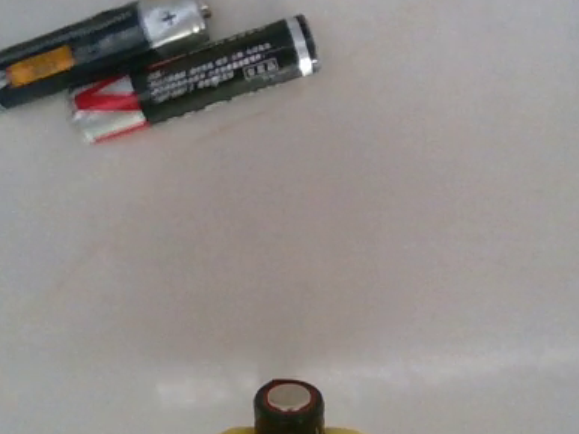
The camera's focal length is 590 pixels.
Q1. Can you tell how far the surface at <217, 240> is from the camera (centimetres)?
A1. 11 cm

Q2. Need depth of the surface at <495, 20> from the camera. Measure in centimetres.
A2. 11 cm

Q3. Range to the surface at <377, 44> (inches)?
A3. 4 in

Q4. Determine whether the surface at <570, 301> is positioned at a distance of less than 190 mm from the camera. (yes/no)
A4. Yes

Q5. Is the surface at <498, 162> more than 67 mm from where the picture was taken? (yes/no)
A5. Yes

